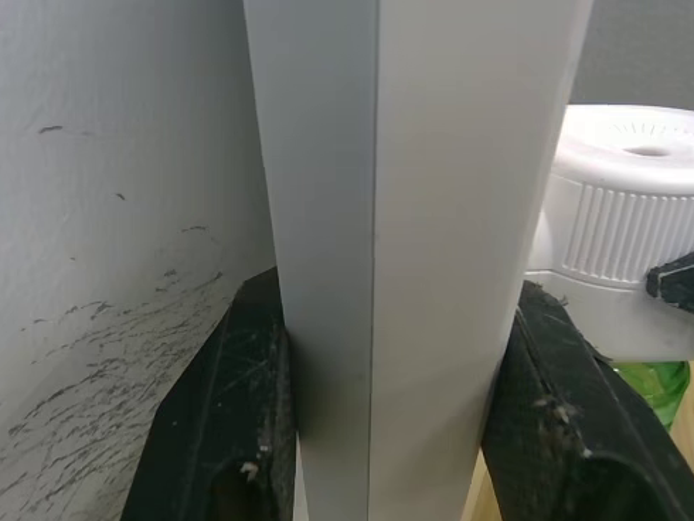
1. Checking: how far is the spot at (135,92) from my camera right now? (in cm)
I'd estimate 7.9 cm.
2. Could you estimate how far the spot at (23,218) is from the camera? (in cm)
It's 7.3 cm away.
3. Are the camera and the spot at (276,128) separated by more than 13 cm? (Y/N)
N.
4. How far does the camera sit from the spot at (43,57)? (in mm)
68 mm from the camera.
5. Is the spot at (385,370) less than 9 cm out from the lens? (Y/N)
Y.
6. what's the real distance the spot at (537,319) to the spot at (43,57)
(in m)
Just about 0.072 m.
